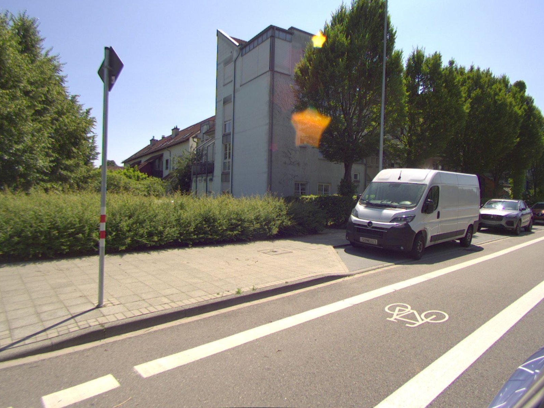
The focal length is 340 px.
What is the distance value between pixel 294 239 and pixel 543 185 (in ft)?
128

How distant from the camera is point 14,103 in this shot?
9.79m

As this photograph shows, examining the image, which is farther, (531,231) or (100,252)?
(531,231)

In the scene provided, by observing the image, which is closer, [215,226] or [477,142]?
[215,226]

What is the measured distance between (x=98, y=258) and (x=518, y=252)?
1149 cm

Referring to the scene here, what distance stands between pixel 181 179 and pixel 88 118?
41.6 feet

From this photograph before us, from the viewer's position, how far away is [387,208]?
9345 mm

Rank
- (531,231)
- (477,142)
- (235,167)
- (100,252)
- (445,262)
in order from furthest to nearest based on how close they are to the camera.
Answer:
(477,142), (235,167), (531,231), (445,262), (100,252)

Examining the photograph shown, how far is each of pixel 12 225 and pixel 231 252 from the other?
4.49 m

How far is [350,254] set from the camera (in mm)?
8974

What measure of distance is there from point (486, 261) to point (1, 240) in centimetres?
1076

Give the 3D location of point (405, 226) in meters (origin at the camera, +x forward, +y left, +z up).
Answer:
(8.81, -3.42, -0.56)

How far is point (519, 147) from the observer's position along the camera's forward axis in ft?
93.8

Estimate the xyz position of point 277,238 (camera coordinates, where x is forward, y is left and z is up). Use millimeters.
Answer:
(10806, -158, -1055)

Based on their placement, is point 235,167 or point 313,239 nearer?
point 313,239

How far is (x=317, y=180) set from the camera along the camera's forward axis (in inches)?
872

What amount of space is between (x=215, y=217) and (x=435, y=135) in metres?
13.6

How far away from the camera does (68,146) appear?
58.6 feet

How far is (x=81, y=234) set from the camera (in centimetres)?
700

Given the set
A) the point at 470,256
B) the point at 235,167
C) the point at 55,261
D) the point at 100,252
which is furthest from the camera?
the point at 235,167

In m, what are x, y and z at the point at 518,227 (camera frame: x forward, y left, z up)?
(16.35, -11.53, -1.05)

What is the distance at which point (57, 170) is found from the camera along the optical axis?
57.4ft

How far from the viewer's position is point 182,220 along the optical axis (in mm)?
8816
